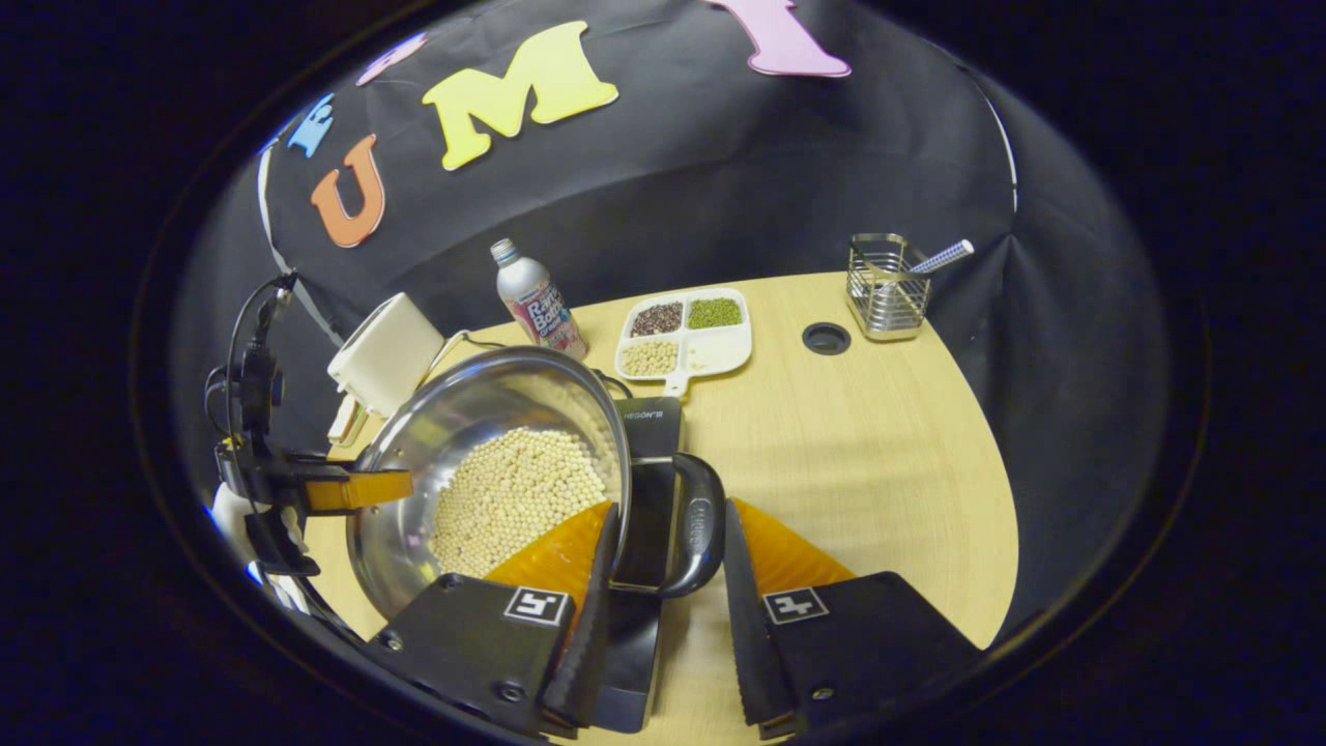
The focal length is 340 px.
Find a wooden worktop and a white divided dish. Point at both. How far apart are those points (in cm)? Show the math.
Wooden worktop: pixel (881, 466), depth ~ 21.6 cm
White divided dish: pixel (688, 332), depth ~ 37.8 cm
Gap across the image ~ 20.0 cm
Depth gap = 37.8 - 21.6 = 16.2 cm
Straight-line distance = sqrt(gap across the image**2 + depth gap**2) = sqrt(20.0**2 + 16.2**2) = 25.7 cm
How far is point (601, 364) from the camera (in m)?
0.411
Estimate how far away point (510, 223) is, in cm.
51.2
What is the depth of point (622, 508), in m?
0.139
